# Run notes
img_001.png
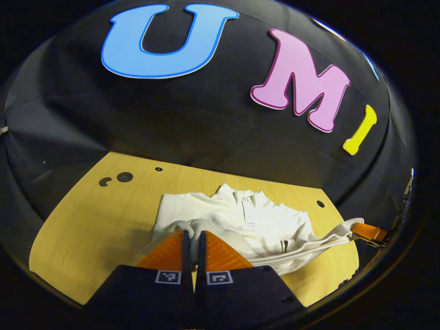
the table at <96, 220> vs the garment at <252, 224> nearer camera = table
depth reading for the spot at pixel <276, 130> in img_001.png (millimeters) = 409
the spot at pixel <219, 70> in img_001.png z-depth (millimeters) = 284
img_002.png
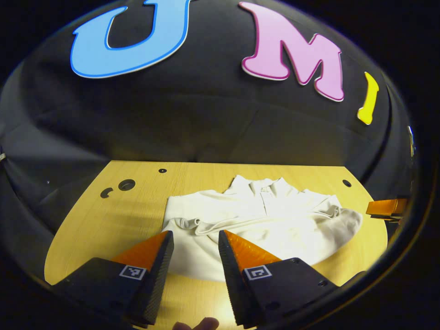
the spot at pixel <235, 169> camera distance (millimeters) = 496
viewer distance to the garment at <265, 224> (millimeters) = 293
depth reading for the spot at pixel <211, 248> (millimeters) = 227
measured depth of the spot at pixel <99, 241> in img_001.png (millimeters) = 197
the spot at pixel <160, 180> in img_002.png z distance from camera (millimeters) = 416
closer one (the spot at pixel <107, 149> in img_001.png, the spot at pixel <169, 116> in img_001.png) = spot at pixel <169, 116> in img_001.png
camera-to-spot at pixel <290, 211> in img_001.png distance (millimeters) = 457
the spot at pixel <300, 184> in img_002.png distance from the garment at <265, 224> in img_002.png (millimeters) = 235
